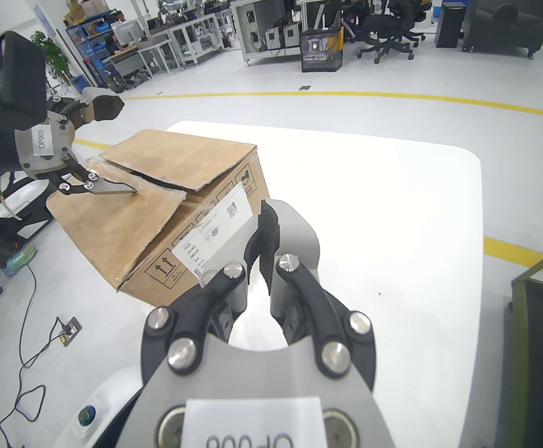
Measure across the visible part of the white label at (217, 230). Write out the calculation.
Actual size ≈ 12.6 cm
Endpoints: (184, 265), (247, 200)
Size in the image = √((247 - 184)² + (265 - 200)²) = 91 px
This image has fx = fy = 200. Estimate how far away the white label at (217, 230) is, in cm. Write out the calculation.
Depth = focal length · actual size / size in the image = 200 · 12.6 / 91 = 27.7 cm
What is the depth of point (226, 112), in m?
2.353
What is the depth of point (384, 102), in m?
1.755
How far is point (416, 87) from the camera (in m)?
1.811
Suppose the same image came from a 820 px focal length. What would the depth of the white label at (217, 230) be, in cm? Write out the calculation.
Depth = focal length · actual size / size in the image = 820 · 12.6 / 91 = 113.5 cm
